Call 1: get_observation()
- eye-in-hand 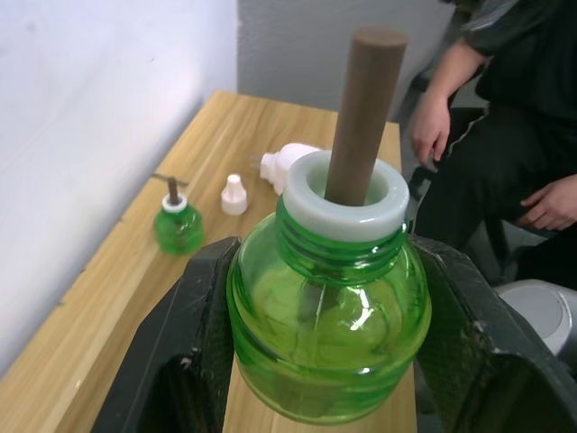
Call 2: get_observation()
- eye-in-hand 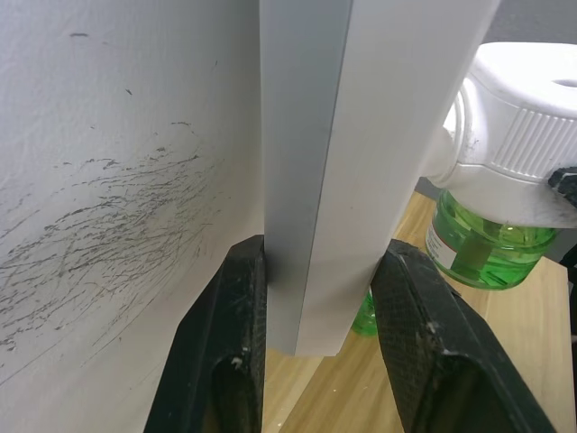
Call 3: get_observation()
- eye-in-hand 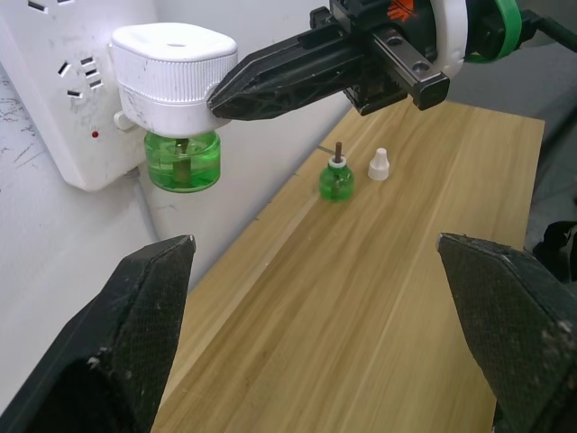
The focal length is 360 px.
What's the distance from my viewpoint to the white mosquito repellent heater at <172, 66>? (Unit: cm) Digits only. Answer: 15.4
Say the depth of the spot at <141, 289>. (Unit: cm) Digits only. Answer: 6.8
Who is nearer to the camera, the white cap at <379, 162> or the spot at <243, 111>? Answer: spot at <243, 111>
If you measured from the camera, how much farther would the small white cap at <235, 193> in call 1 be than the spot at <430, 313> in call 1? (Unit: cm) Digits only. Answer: 26.8
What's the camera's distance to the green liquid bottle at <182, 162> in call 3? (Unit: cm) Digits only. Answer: 19.0
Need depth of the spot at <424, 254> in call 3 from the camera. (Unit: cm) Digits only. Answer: 39.8
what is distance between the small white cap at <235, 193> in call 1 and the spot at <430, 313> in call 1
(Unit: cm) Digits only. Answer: 28.3
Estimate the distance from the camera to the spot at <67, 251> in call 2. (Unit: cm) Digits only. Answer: 7.7
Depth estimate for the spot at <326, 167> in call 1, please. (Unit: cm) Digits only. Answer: 7.3
